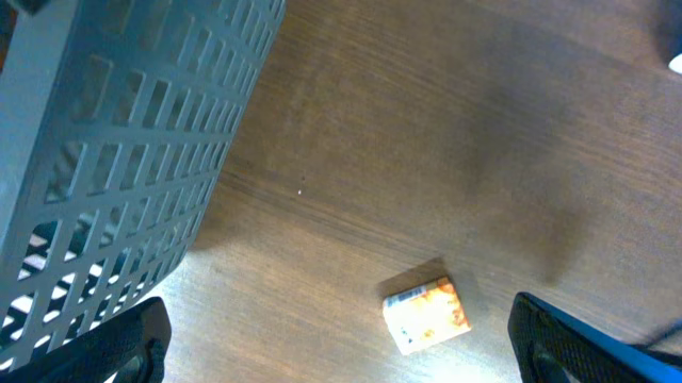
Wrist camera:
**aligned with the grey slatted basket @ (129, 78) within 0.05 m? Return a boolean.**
false

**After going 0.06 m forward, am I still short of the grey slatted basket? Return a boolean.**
true

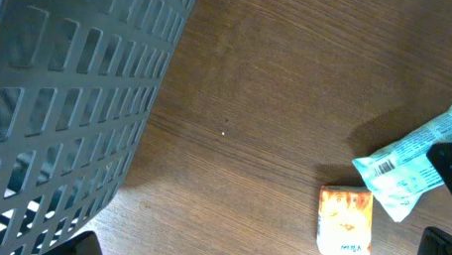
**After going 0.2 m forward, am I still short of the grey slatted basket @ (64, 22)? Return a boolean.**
false

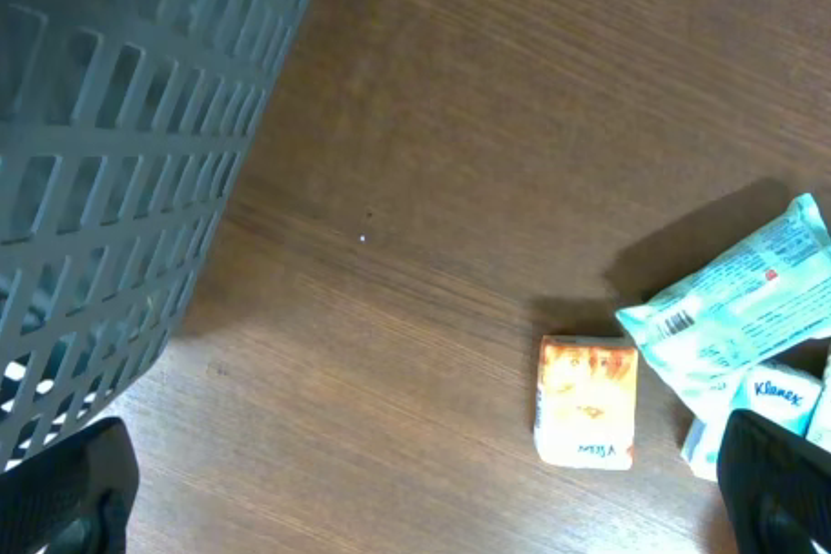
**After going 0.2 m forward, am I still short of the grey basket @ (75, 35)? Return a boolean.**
false

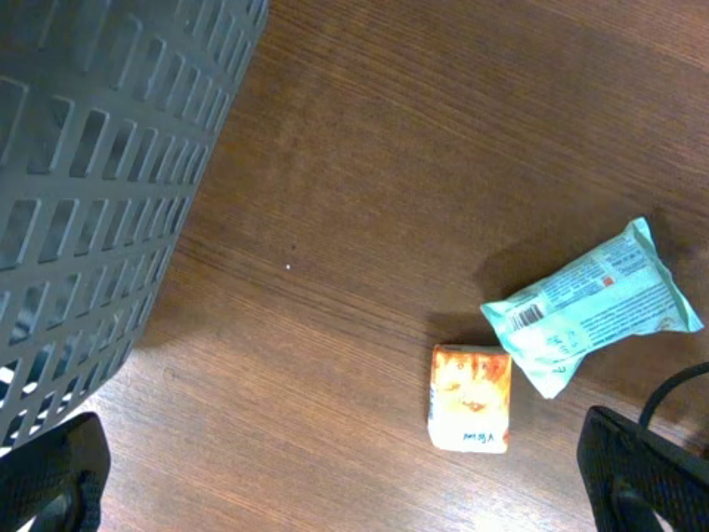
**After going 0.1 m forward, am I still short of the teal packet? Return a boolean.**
true

